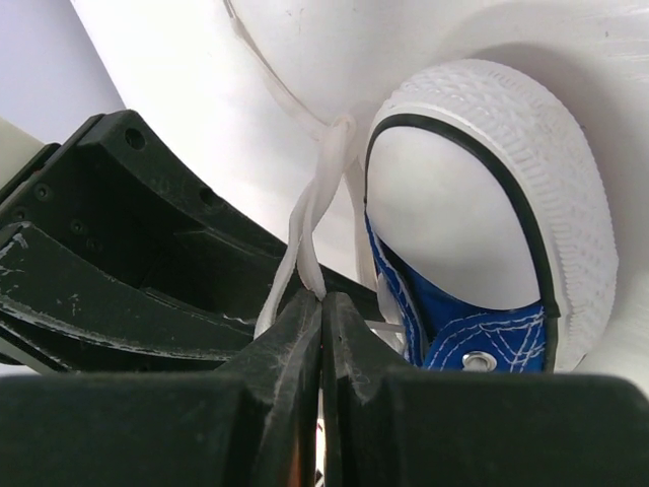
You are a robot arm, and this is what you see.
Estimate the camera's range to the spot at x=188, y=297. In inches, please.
6.8 in.
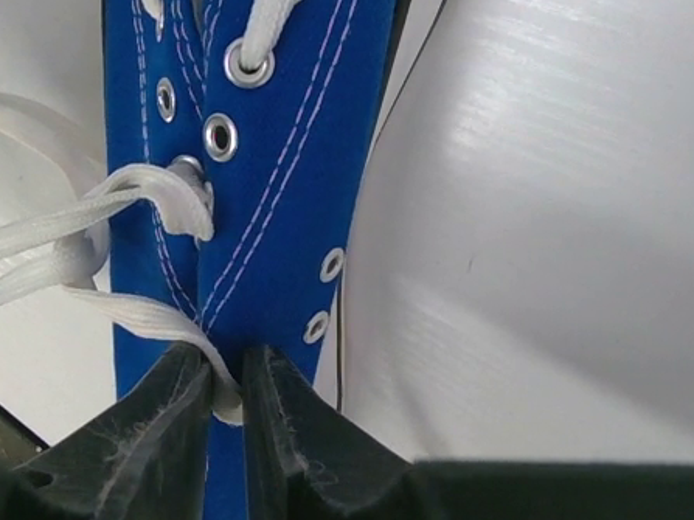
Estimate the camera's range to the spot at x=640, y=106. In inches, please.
6.0 in.
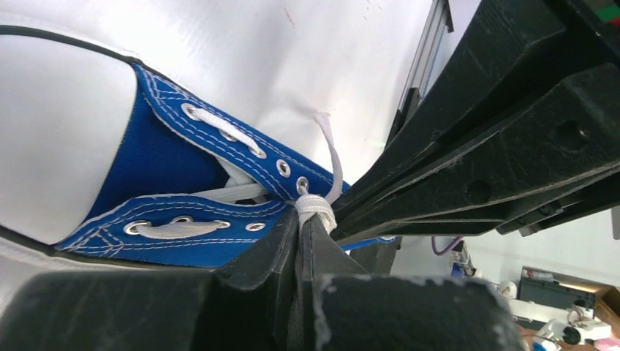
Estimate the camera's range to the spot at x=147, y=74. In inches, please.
4.8 in.
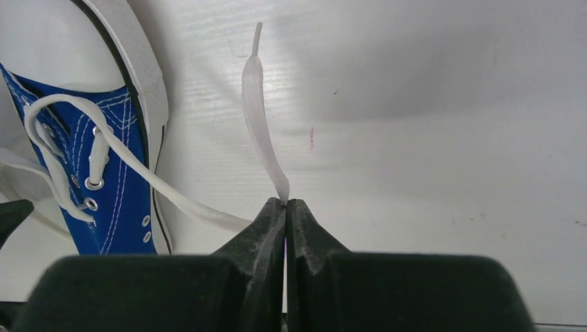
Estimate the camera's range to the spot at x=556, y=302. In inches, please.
10.2 in.
